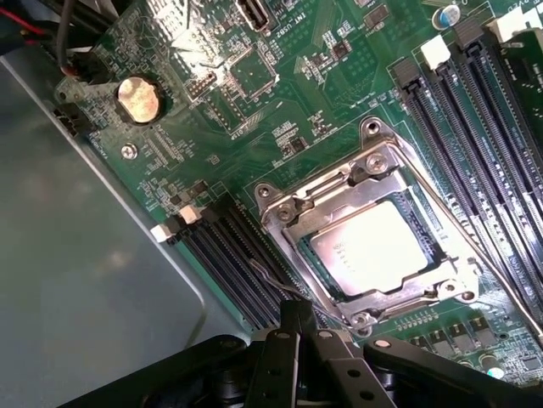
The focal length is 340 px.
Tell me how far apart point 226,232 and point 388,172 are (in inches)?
3.24

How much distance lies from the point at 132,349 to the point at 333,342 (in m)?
0.088

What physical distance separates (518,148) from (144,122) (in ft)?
0.512

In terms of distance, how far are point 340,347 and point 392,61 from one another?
0.104 m

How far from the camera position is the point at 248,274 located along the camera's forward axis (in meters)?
0.179

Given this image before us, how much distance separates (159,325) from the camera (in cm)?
15.7

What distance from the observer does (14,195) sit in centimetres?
12.9

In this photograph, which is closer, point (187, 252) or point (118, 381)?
point (118, 381)

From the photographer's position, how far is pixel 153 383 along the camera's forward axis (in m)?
0.080

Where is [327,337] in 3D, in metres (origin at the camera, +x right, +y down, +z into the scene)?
(0.018, 0.042, 0.108)

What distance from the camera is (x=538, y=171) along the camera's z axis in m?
0.128

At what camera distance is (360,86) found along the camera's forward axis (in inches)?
5.20

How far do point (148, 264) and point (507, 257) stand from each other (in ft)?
0.550

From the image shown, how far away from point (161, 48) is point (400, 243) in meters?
0.134

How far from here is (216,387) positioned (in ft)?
0.312

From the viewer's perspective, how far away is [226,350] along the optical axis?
0.319 feet

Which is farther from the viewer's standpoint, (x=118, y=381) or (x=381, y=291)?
(x=381, y=291)

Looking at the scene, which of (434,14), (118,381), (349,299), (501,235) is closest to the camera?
(118,381)

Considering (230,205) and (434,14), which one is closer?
(434,14)

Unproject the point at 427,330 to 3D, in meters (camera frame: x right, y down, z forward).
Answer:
(0.082, 0.064, 0.174)

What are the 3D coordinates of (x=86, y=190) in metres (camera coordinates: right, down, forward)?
(-0.088, -0.008, 0.158)

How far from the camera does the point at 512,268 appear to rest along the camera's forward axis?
0.478 ft

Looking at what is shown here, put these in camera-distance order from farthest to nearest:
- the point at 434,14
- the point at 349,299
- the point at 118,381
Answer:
the point at 349,299
the point at 434,14
the point at 118,381
